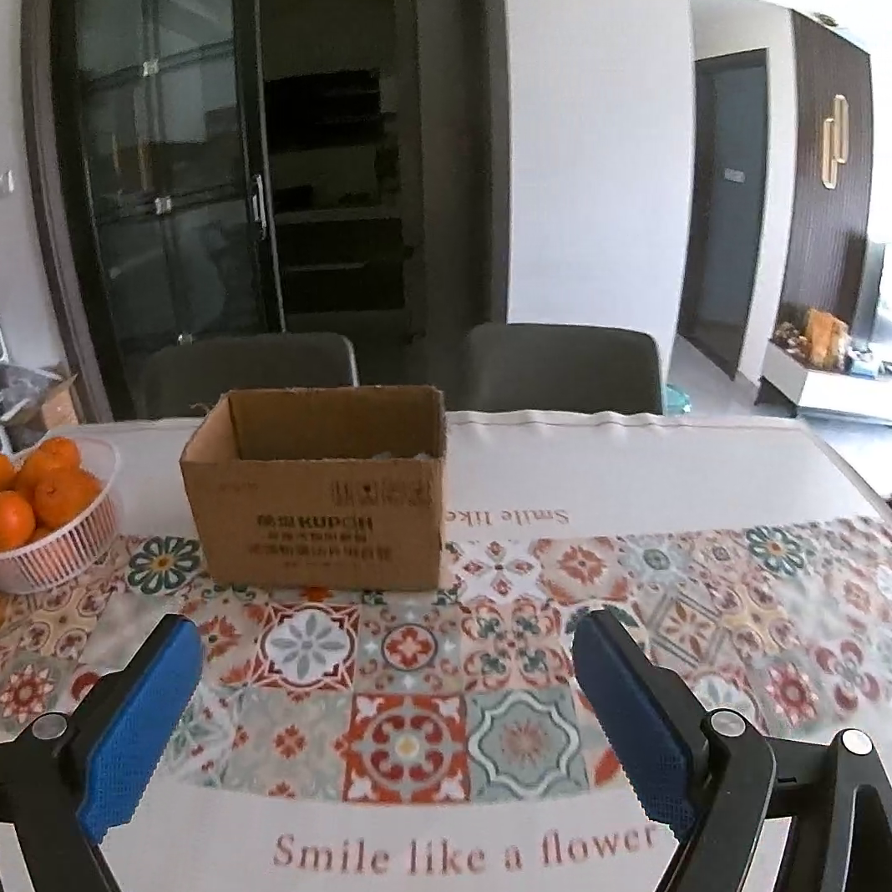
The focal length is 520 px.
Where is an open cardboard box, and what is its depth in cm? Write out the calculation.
Position in the image: (320, 519)
Edges: (183, 486), (443, 489)
Apparent span = √((443 - 183)² + (489 - 486)²) = 260 px
True span ≈ 22.9 cm
Depth = focal length × true span / apparent span = 520 × 22.9 / 260 = 45.8 cm
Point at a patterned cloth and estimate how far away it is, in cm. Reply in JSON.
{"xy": [412, 737], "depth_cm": 37.0}
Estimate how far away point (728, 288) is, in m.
2.679
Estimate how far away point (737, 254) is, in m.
2.509
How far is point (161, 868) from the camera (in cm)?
26.9
